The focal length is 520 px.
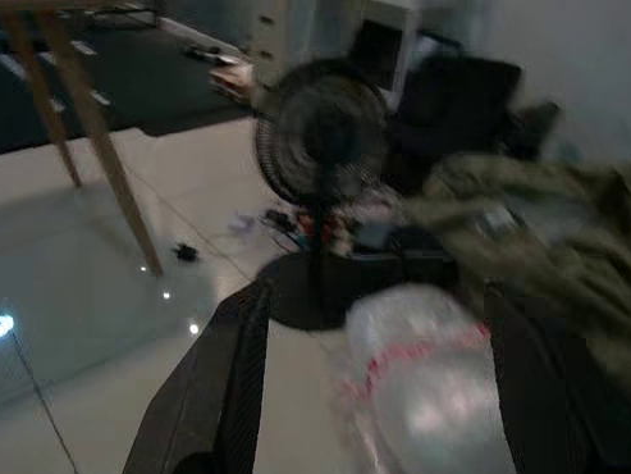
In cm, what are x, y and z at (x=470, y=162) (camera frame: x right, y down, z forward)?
(31.7, -15.3, 105.8)

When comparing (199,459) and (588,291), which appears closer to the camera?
(199,459)

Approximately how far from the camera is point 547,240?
89.6 centimetres

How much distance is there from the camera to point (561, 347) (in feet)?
0.270

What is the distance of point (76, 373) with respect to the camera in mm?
1071

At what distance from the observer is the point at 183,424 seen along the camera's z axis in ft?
0.232

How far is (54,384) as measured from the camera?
1044 millimetres

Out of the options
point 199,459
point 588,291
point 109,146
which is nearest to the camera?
point 199,459

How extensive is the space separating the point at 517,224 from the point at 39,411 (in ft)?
3.081

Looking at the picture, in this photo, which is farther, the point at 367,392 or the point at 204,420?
the point at 367,392

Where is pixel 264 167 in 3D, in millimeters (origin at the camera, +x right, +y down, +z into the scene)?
(-109, -150, 1116)

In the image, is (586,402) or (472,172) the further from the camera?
(472,172)

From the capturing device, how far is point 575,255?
2.726ft

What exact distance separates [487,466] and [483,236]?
0.371 metres

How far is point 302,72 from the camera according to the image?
1058 mm

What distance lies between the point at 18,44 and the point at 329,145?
2.797ft

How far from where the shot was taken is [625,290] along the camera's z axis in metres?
0.787

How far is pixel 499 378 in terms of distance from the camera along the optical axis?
0.331ft

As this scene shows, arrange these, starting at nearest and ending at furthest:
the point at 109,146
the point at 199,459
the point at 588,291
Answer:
the point at 199,459
the point at 588,291
the point at 109,146

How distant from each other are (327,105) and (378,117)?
0.109 metres

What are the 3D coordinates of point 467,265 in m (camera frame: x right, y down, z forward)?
(0.267, 0.050, 0.910)

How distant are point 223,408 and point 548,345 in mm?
51

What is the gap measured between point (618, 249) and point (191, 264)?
99.0 cm
